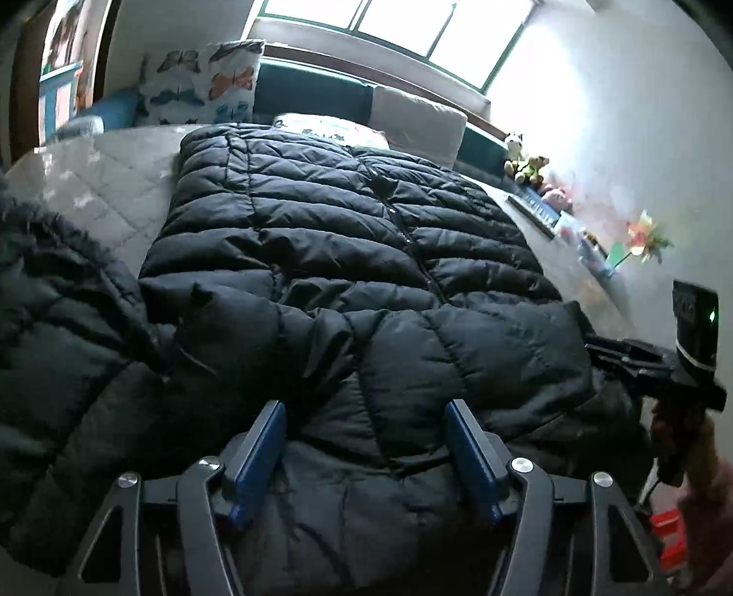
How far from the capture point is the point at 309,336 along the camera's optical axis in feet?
0.44

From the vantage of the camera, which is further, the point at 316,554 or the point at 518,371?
the point at 518,371

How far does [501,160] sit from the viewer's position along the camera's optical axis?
2.13 metres

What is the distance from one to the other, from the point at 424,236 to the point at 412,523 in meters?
0.27

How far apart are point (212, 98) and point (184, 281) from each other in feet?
5.21

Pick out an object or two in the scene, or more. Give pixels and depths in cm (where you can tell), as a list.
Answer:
- large black quilted puffer jacket [343, 250]: 21.6 cm
- paper flower [646, 241]

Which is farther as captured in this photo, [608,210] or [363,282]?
[608,210]

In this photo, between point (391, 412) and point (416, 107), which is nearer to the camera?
point (391, 412)

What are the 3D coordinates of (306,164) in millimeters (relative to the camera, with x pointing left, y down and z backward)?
(66, -150, -308)

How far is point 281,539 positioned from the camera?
3.01 inches

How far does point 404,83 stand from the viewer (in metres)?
1.85

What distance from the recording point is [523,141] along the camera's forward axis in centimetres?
221.5

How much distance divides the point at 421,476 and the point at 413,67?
283.6 cm

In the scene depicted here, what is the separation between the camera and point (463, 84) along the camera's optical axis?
2.25m

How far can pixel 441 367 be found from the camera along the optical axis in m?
0.15

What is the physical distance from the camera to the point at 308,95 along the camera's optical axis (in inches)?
56.22

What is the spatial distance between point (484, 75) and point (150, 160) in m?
3.29

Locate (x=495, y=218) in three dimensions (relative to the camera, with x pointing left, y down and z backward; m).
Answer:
(-0.197, -0.125, -0.425)
